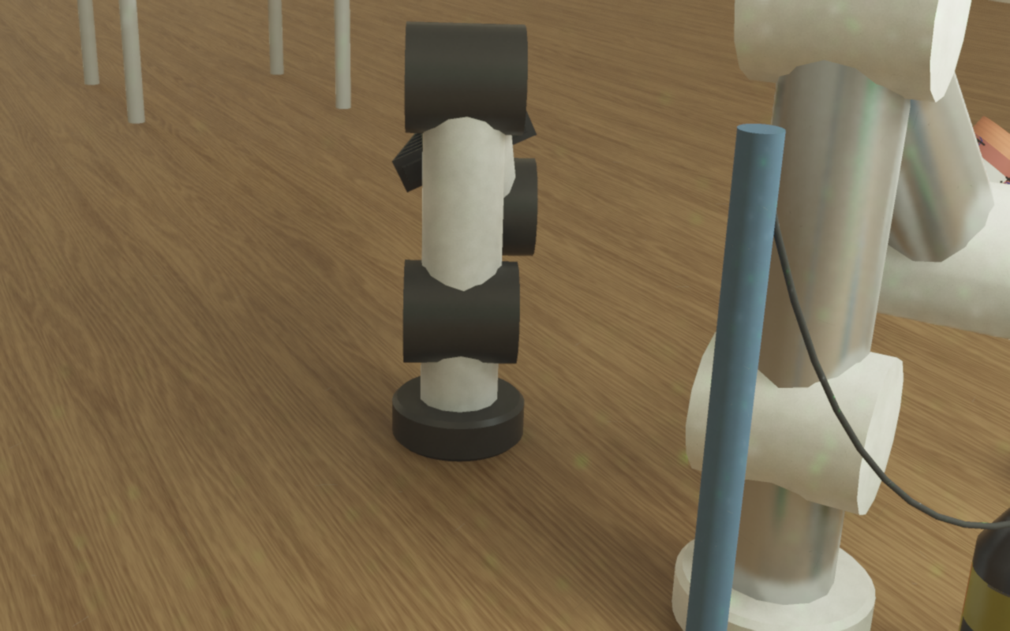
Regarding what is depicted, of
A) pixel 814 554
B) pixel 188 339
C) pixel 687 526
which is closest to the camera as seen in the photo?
pixel 814 554

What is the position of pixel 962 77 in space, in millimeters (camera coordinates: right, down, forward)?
(1064, -554, 2836)

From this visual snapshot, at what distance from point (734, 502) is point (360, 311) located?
82.9cm

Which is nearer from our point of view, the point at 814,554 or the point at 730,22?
the point at 814,554

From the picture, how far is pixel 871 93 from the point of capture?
642 millimetres

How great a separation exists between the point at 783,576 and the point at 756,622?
0.033 metres

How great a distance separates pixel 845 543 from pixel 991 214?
272 millimetres

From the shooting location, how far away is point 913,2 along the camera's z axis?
60.4cm

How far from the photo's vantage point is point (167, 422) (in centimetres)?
102.5

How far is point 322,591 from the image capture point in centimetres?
80.1

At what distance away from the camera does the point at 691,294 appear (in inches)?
53.87

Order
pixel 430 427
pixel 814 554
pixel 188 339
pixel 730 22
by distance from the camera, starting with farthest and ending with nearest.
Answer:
pixel 730 22 > pixel 188 339 > pixel 430 427 > pixel 814 554

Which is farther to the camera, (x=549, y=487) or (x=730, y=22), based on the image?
(x=730, y=22)

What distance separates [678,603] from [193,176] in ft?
3.979

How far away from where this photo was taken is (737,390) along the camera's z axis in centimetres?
47.8

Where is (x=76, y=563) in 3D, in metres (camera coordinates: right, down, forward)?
(-0.289, 0.167, 0.822)

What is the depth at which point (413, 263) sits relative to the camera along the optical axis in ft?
3.175

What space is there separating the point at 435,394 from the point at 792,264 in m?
0.385

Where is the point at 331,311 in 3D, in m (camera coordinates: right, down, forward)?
(-0.182, -0.004, 1.280)

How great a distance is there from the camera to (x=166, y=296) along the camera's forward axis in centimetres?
130.5

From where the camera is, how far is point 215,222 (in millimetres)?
1567

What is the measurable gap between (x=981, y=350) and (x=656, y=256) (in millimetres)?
406
